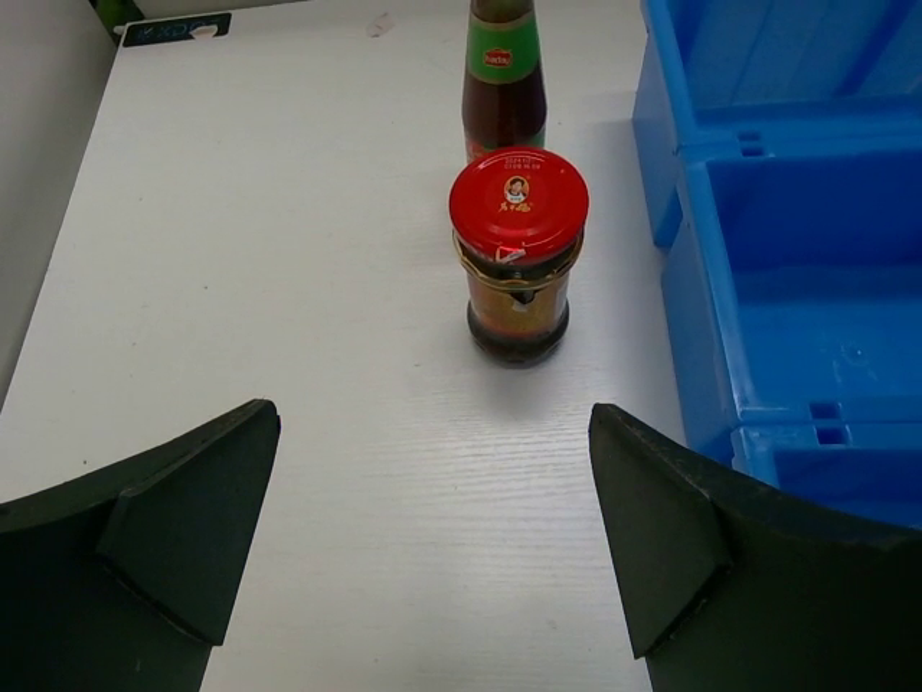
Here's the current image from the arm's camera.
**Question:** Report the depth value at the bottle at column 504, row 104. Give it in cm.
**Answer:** 32.0

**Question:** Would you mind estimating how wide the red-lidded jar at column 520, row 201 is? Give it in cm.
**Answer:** 5.8

